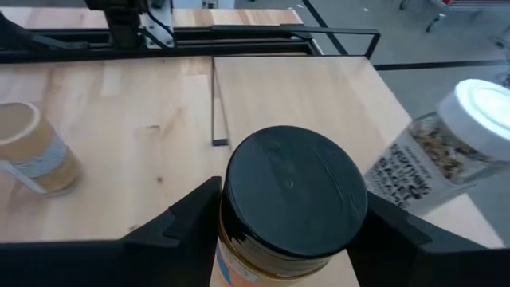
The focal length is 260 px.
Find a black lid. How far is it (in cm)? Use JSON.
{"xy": [296, 191], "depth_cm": 7.5}
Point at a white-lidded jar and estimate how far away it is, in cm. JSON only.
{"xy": [449, 151], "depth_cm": 12.9}
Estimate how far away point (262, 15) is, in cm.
65.0
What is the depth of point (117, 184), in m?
0.339
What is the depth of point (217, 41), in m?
0.534
